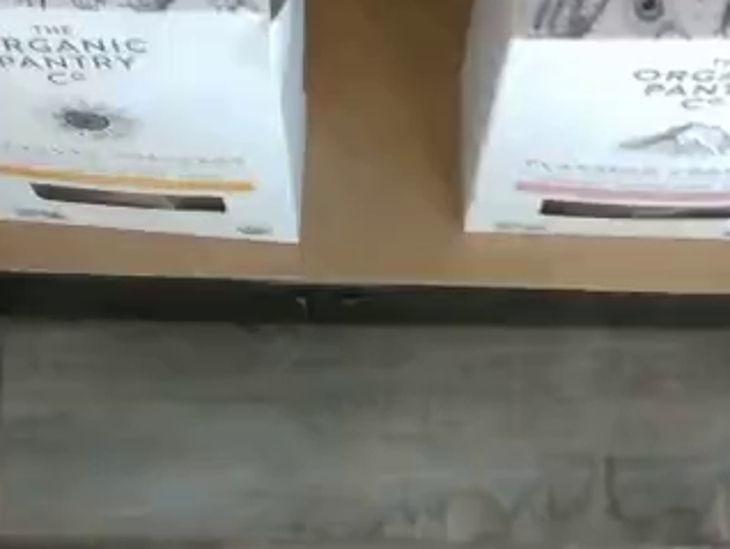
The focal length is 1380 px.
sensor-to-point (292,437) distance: 59.4cm
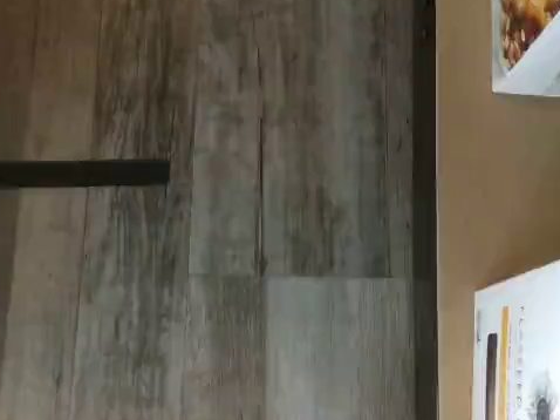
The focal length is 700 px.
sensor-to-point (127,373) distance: 46.4cm
